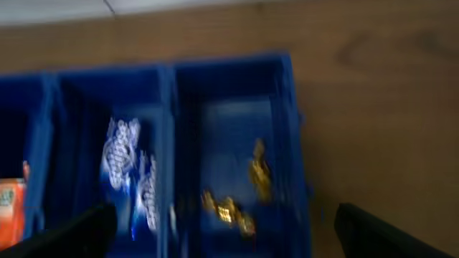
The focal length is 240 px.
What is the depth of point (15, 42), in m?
0.309
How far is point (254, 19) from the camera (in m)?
0.292
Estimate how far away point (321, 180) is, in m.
0.240
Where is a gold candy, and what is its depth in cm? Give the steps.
Position in the image: (259, 169)
Edge pixels: (254, 147), (265, 201)
Apparent size = sqrt((265 - 254)^2 + (201 - 147)^2) = 55 px
True size: about 5.5 cm
Distance from the camera = focal length * true size / apparent size = 240 * 5.5 / 55 = 24.0 cm
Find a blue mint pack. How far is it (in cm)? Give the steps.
Position in the image: (145, 214)
Edge pixels: (145, 153), (145, 239)
Apparent size = 239 - 153 = 86 px
True size: about 8.0 cm
Distance from the camera = focal length * true size / apparent size = 240 * 8.0 / 86 = 22.3 cm
